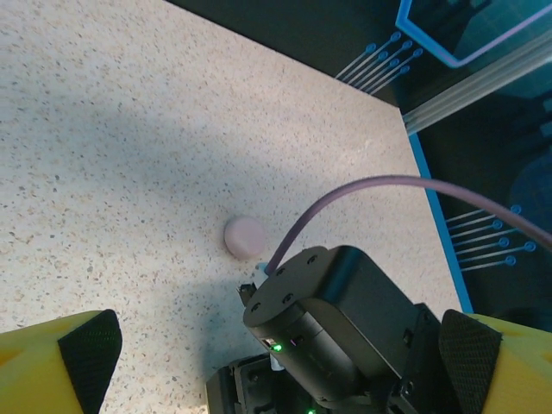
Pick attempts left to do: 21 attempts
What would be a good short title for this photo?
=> Robot gripper over a speckled surface
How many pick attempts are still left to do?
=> There are 21 attempts left to do.
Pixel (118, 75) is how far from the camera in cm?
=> around 35.6 centimetres
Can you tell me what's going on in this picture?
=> A black mechanical device with a cable and yellow-and-black gripper fingers are seen over a pale speckled surface, with a small round object lying on it and a dark backdrop with blue circuit-like graphics behind.
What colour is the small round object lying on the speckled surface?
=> It is a pale pink.
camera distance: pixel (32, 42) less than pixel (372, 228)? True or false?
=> true
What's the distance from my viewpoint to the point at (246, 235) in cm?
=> around 36.5 centimetres
